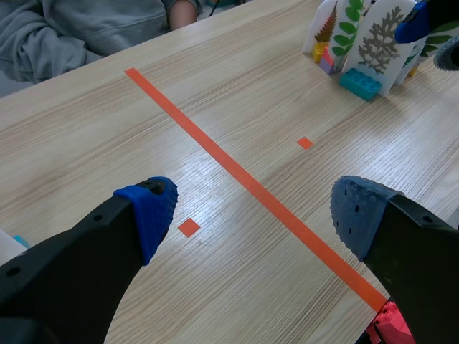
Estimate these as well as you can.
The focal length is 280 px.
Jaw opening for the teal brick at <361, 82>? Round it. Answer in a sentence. The true width of the teal brick at <361, 82> is 4cm.
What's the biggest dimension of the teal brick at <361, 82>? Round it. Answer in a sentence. A ruler laid along the teal brick at <361, 82> would read about 7cm.
